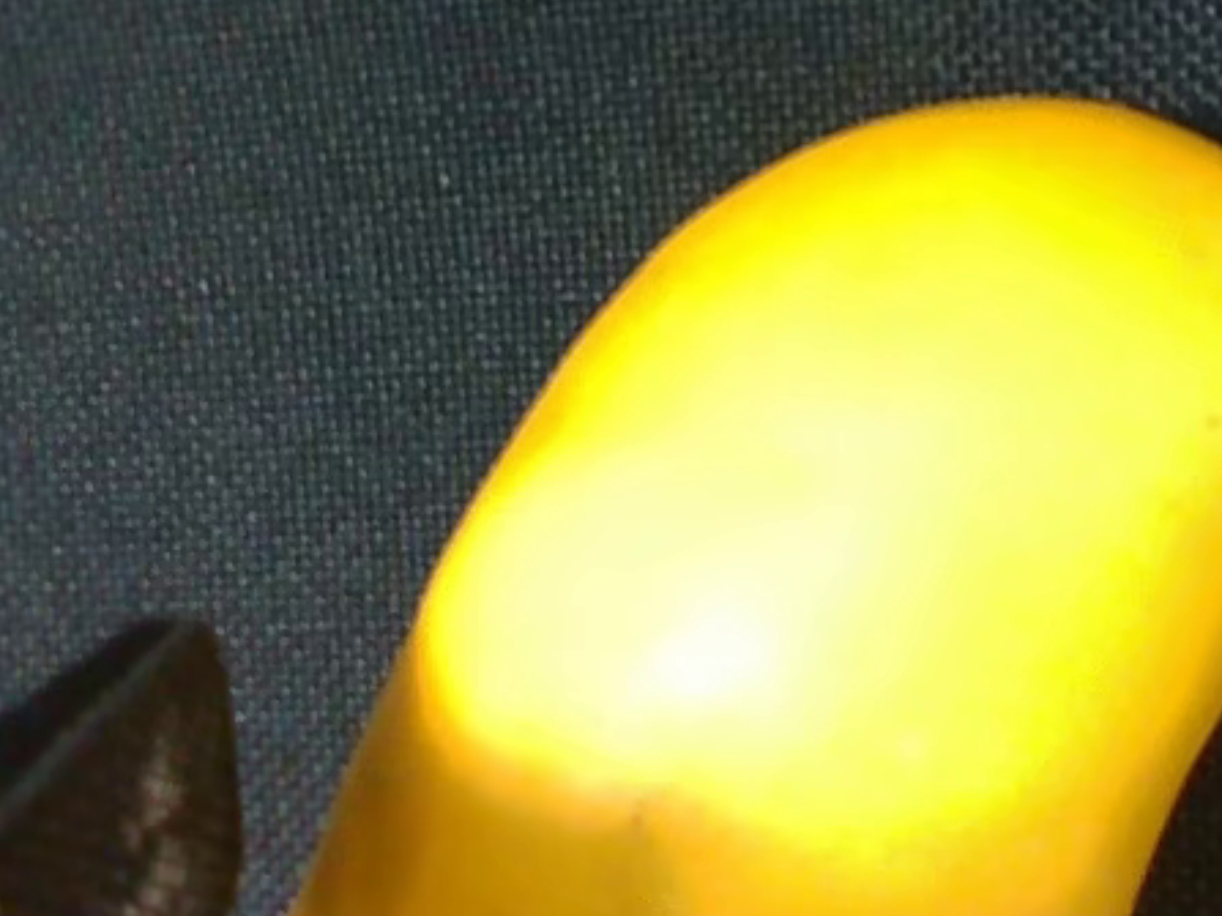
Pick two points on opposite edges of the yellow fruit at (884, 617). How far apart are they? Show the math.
Real size ≈ 5.5 cm
Edge pixels: (516, 439), (1190, 766)
Size in the image = sqrt((1190 - 516)^2 + (766 - 439)^2) = 749 px
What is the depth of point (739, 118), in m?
0.16
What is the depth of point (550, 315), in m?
0.16
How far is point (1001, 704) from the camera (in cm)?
10.9
